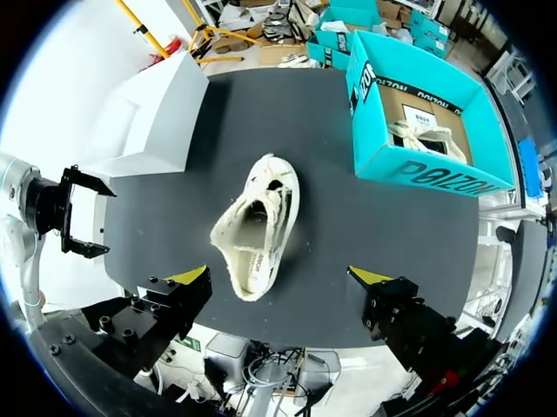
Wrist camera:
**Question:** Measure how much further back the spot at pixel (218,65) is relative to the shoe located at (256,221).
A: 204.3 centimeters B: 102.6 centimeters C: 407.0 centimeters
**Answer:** B: 102.6 centimeters

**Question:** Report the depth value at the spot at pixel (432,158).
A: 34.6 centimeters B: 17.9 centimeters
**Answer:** B: 17.9 centimeters

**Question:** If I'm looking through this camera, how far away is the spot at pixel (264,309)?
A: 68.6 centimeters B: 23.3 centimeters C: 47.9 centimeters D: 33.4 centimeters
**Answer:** D: 33.4 centimeters

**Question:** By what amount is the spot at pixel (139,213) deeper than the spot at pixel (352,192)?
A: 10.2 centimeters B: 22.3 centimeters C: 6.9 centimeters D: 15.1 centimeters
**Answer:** C: 6.9 centimeters

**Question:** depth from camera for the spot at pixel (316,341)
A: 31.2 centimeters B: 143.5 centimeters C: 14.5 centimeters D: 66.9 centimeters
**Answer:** A: 31.2 centimeters

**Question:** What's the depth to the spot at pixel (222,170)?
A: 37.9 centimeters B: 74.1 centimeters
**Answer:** A: 37.9 centimeters

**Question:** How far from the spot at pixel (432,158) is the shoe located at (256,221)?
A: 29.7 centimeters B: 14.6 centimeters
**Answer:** A: 29.7 centimeters

